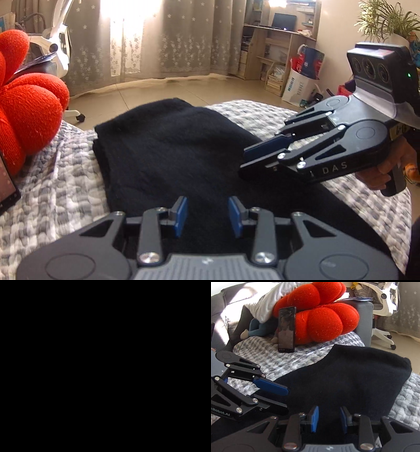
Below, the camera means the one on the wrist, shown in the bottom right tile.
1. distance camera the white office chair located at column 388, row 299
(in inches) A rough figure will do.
35 inches
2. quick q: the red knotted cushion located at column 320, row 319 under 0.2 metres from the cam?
no
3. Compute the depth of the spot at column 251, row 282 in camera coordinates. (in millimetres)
743 millimetres
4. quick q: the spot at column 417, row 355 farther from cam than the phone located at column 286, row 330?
yes
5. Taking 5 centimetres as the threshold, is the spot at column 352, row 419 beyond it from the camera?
yes
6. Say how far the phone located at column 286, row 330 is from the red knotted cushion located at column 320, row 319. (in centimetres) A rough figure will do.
13 centimetres
